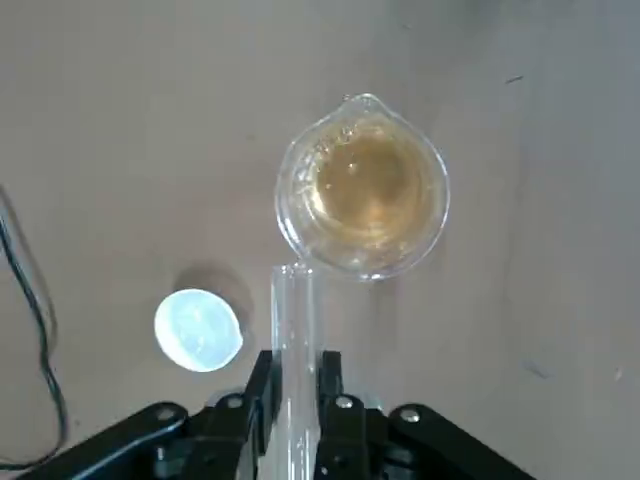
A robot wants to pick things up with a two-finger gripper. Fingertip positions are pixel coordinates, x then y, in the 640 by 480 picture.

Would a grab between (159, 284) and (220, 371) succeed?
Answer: Yes

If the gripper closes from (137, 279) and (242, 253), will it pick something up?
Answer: No

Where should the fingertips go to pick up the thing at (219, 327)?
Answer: [[162, 284], [247, 358]]

